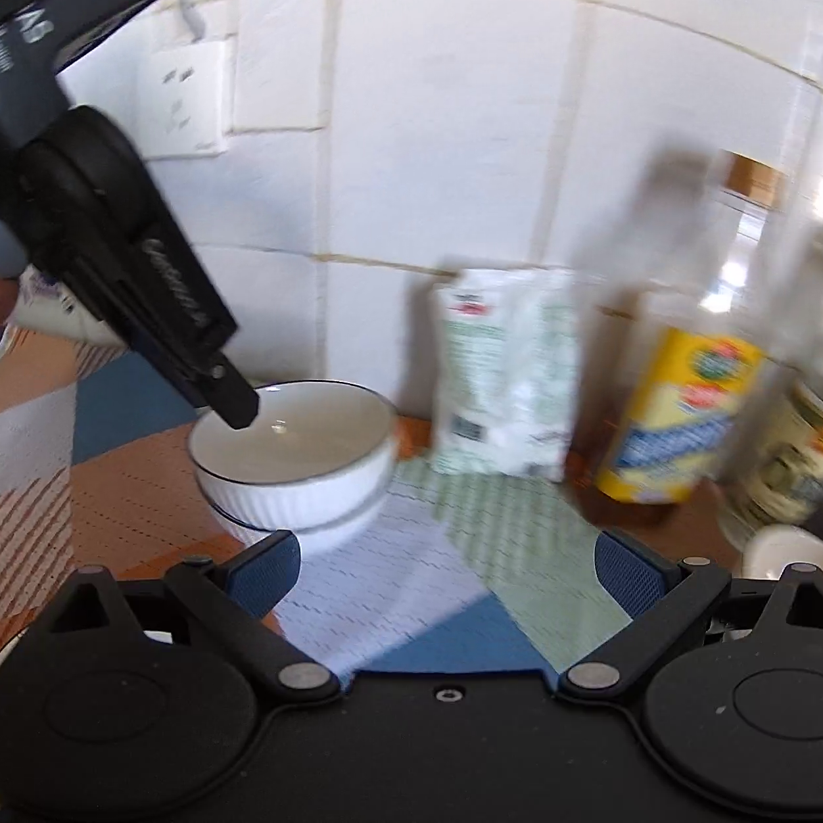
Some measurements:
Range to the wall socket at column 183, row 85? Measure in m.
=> 0.27 metres.
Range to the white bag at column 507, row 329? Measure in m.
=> 0.32 metres.
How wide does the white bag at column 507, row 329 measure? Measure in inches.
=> 4 inches.
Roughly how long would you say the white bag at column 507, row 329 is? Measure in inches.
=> 6 inches.
